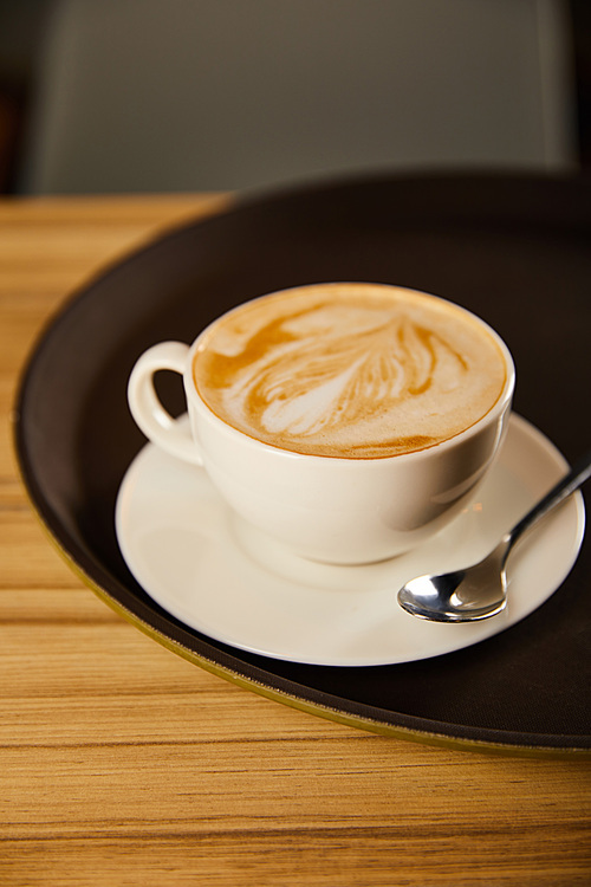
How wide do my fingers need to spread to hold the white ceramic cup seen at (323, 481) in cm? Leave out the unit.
10.2
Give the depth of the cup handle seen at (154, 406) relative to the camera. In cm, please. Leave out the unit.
44.2
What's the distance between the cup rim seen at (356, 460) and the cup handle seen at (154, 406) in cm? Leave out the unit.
9.6
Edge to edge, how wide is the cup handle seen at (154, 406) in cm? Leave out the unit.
2.1
